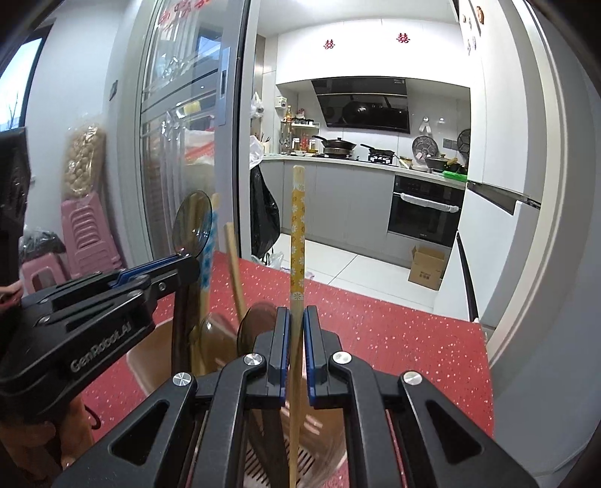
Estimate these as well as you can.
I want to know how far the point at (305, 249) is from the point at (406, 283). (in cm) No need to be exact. 89
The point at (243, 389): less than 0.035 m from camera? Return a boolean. false
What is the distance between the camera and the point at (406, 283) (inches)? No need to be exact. 59
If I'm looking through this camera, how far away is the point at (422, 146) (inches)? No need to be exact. 66
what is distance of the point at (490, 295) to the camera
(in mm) 344
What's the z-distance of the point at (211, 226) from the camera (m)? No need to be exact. 0.17
